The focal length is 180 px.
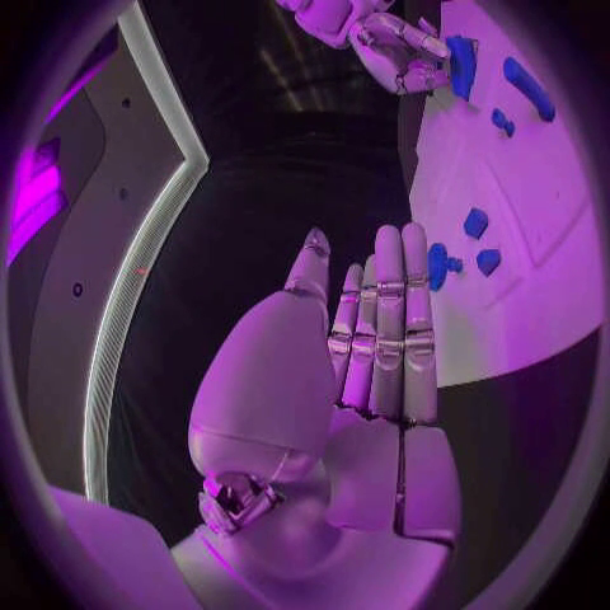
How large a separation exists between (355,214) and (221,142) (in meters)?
1.51

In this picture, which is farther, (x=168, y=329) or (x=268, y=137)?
(x=268, y=137)

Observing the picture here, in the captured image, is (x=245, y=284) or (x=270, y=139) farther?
(x=270, y=139)

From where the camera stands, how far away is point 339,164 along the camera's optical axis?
1113mm

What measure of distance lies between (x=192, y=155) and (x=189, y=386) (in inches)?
66.73

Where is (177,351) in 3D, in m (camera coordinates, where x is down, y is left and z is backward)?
(0.204, 0.701, -0.770)

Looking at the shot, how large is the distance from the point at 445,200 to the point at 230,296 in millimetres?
884

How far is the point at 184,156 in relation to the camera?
3.839 feet

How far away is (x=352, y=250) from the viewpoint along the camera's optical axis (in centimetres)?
84.7

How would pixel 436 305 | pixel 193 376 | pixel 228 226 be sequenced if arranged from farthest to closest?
pixel 228 226, pixel 193 376, pixel 436 305

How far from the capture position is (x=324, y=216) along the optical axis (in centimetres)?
94.5

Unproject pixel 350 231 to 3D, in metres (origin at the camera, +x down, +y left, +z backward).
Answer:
(-0.319, -0.242, -0.891)

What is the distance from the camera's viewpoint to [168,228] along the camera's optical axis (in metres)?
1.11

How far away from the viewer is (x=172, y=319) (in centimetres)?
84.1

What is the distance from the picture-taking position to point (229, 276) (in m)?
0.88

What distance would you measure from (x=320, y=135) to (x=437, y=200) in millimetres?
1438

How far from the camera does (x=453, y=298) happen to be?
172mm

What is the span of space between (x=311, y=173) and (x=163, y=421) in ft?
5.16

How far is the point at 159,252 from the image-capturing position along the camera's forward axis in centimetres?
105.0

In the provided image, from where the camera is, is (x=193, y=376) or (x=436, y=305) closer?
(x=436, y=305)

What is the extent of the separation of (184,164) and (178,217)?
46.9cm

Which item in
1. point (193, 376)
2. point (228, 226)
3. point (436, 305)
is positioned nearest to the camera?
point (436, 305)

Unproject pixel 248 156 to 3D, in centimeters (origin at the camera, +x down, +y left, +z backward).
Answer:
(-111.2, 53.9, -133.8)
